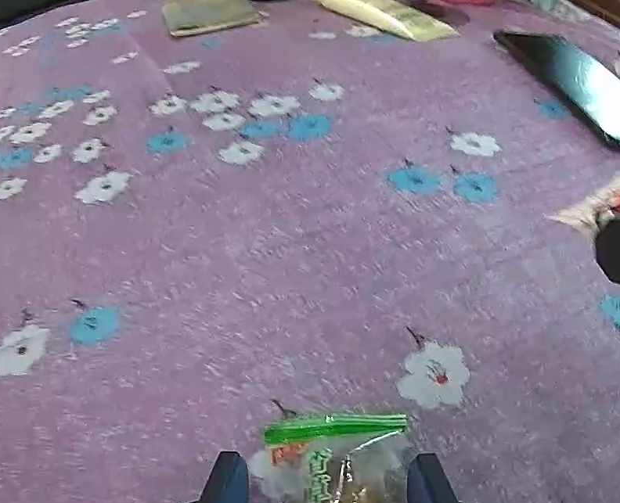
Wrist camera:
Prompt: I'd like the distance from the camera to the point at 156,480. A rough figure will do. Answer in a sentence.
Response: The distance between the lens and the point at 156,480 is 12 centimeters.

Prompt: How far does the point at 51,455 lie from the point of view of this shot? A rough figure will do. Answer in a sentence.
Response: From the lens, the point at 51,455 is about 12 centimeters away.

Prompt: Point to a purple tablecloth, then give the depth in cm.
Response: 254,268, 18 centimeters

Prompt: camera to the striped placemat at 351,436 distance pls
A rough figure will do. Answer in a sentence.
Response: I don't see a striped placemat.

